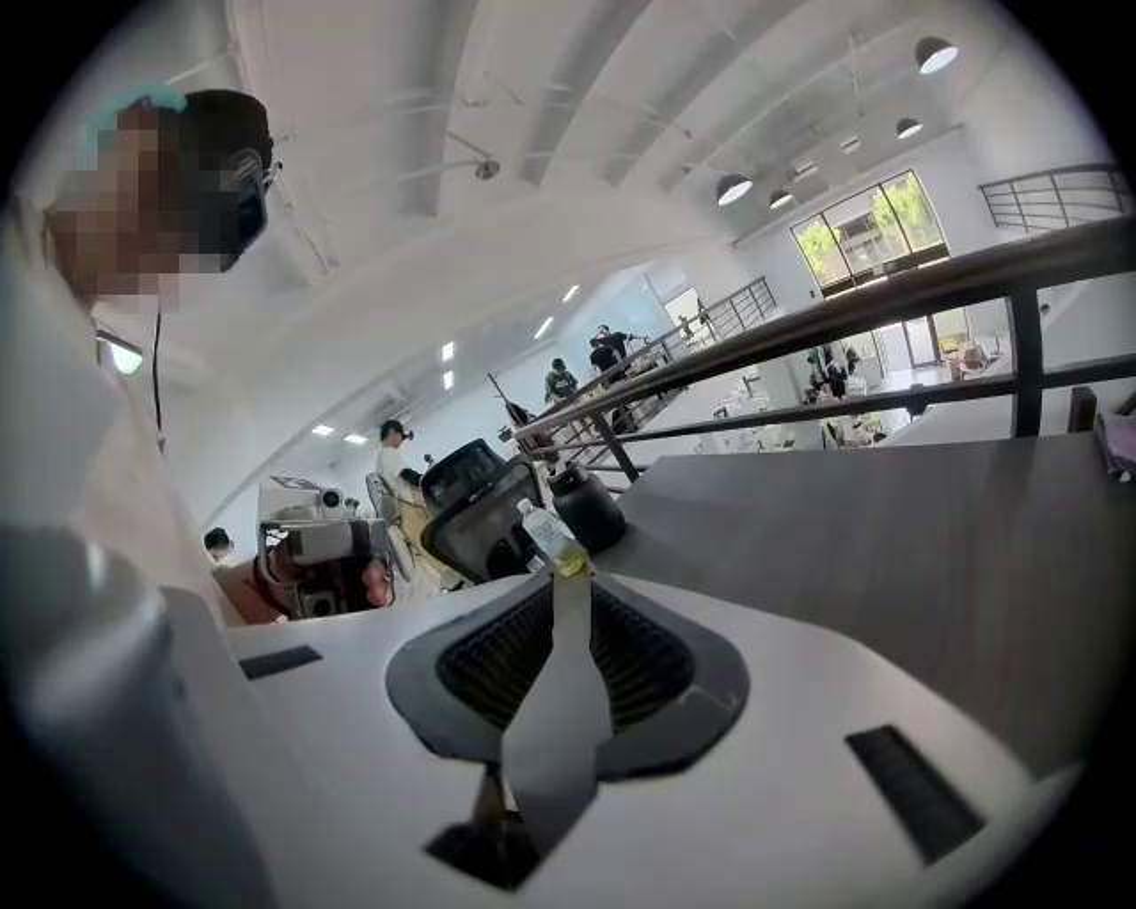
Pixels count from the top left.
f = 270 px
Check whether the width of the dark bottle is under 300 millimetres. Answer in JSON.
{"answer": true}
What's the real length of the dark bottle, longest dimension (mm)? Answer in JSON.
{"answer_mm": 213}
